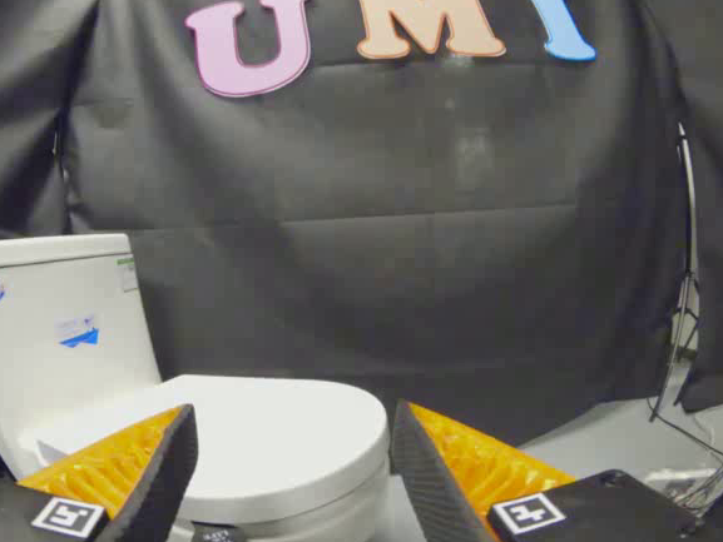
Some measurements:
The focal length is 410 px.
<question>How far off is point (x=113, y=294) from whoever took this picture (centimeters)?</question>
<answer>Around 59.9 centimeters</answer>
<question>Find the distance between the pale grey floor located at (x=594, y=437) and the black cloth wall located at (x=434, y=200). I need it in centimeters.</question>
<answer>Around 81.1 centimeters</answer>
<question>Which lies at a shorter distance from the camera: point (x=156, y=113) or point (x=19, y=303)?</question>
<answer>Point (x=19, y=303)</answer>
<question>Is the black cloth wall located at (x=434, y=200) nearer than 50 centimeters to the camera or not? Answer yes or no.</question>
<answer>No</answer>
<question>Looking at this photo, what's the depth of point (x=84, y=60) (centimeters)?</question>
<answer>Around 72.3 centimeters</answer>
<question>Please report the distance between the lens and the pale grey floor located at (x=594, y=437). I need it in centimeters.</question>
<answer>Around 86.2 centimeters</answer>
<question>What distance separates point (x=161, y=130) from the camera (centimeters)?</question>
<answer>Around 78.5 centimeters</answer>
